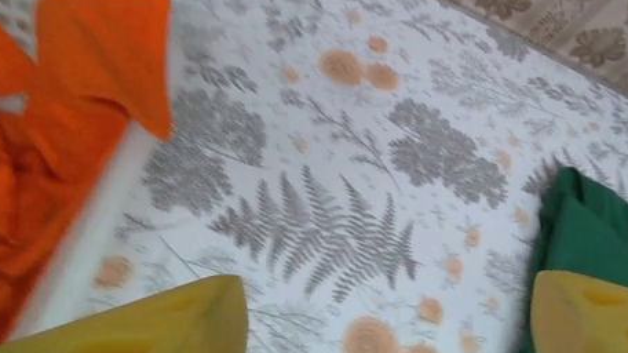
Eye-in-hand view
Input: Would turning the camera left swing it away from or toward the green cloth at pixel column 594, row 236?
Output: away from
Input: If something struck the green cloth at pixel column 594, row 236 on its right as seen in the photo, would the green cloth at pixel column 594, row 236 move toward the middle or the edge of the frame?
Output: the middle
